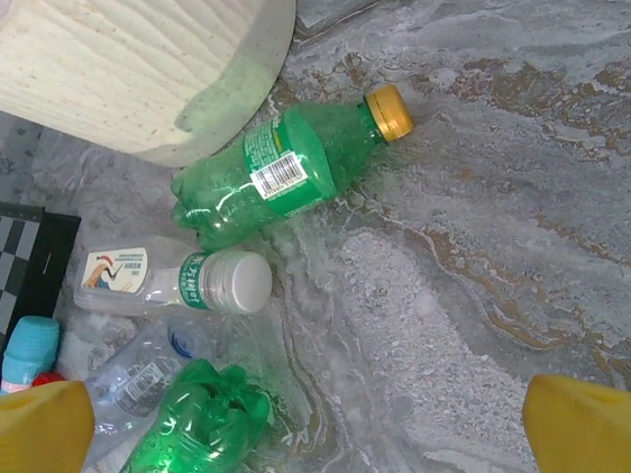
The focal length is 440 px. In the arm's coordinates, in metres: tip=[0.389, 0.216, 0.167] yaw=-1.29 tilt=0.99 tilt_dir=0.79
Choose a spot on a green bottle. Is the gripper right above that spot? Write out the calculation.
Green bottle: at (299, 160)
Where the gripper would land: (496, 401)
Error right in the picture ≈ -0.069 m
Error up in the picture ≈ 0.127 m
Picture right, in the arm's axes = (cos(yaw), sin(yaw)) = (cos(-1.29), sin(-1.29)) = (0.277, -0.961)
Picture up, in the arm's axes = (-sin(yaw), cos(yaw)) = (0.961, 0.277)
Move = error right * picture right + error up * picture up = -0.069 * (0.277, -0.961) + 0.127 * (0.961, 0.277) = (0.103, 0.101) m
New position = tip + move = (0.389, 0.216) + (0.103, 0.101) = (0.492, 0.317) m
Length of the move = sqrt(0.103^2 + 0.101^2) = 0.144 m
Lined up (within 0.02 m)? 0.144 >= 0.02, so no
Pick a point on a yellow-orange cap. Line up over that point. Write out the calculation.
Yellow-orange cap: at (386, 105)
Where the gripper would land: (496, 401)
Error right in the picture ≈ -0.021 m
Error up in the picture ≈ 0.153 m
Picture right, in the arm's axes = (cos(yaw), sin(yaw)) = (cos(-1.29), sin(-1.29)) = (0.277, -0.961)
Picture up, in the arm's axes = (-sin(yaw), cos(yaw)) = (0.961, 0.277)
Move = error right * picture right + error up * picture up = -0.021 * (0.277, -0.961) + 0.153 * (0.961, 0.277) = (0.141, 0.063) m
New position = tip + move = (0.389, 0.216) + (0.141, 0.063) = (0.530, 0.279) m
Length of the move = sqrt(0.141^2 + 0.063^2) = 0.154 m
Lined up to begin with (within 0.02 m)? 0.154 >= 0.02, so no
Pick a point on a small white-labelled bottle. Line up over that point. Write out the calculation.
Small white-labelled bottle: at (147, 275)
Where the gripper would land: (496, 401)
Error right in the picture ≈ -0.195 m
Error up in the picture ≈ 0.082 m
Picture right, in the arm's axes = (cos(yaw), sin(yaw)) = (cos(-1.29), sin(-1.29)) = (0.277, -0.961)
Picture up, in the arm's axes = (-sin(yaw), cos(yaw)) = (0.961, 0.277)
Move = error right * picture right + error up * picture up = -0.195 * (0.277, -0.961) + 0.082 * (0.961, 0.277) = (0.025, 0.210) m
New position = tip + move = (0.389, 0.216) + (0.025, 0.210) = (0.414, 0.426) m
Length of the move = sqrt(0.025^2 + 0.210^2) = 0.211 m
Lined up to begin with (within 0.02 m)? 0.211 >= 0.02, so no
